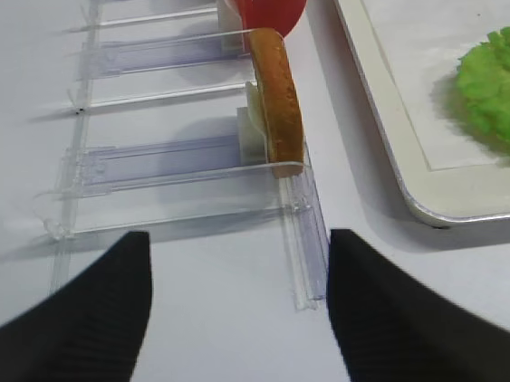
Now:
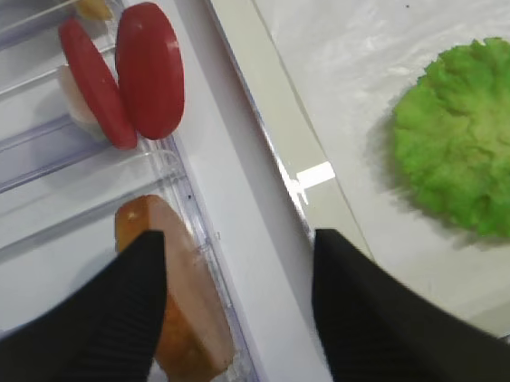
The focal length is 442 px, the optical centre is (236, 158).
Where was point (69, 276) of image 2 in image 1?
[176, 128]
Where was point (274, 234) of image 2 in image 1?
[345, 133]
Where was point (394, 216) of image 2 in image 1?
[448, 136]
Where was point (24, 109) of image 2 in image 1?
[174, 28]
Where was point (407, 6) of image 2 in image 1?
[478, 14]
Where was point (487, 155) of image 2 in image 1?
out of view
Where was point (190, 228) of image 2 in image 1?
hidden
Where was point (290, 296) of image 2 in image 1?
[350, 174]
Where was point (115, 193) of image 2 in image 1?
[226, 86]
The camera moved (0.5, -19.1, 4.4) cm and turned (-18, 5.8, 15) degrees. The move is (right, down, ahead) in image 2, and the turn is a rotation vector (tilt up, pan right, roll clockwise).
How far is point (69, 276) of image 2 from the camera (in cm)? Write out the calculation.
Same point in image 1: (176, 128)
Lens distortion: small
Without the rotation = (176, 128) rotated by (18, -5.8, -15) degrees = (98, 5)
Disparity in y = 5 - 276 = -271 px
Pixels from centre = 5 - 158 = -153 px
Depth = (focal length × move down - pixels from centre × move ahead) / disparity = (442 × (-19.1) - (-153) × 4.4) / (-271) = (-8442.2 - (-673.2)) / (-271) = -7769 / (-271) = 28.7 cm
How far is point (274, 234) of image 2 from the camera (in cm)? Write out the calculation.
Same point in image 1: (345, 133)
Lens distortion: small
Without the rotation = (345, 133) rotated by (18, -5.8, -15) degrees = (276, -34)
Disparity in y = -34 - 234 = -268 px
Pixels from centre = -34 - 158 = -192 px
Depth = (focal length × move down - pixels from centre × move ahead) / disparity = (442 × (-19.1) - (-192) × 4.4) / (-268) = (-8442.2 - (-844.8)) / (-268) = -7597.4 / (-268) = 28.3 cm
